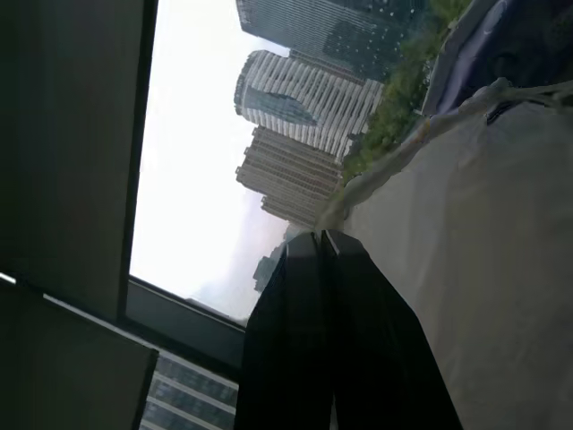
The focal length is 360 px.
Q: Less than 10 cm between the lens and the spot at pixel (x=277, y=274)? (yes/no)
A: yes
Q: How far away does the spot at pixel (x=255, y=336) sit from the point where this was shot? (Unit: centimeters)
A: 6.3 cm
Q: I want to know how far the spot at pixel (x=355, y=269) is from the camera. (Unit: centimeters)
A: 7.7 cm
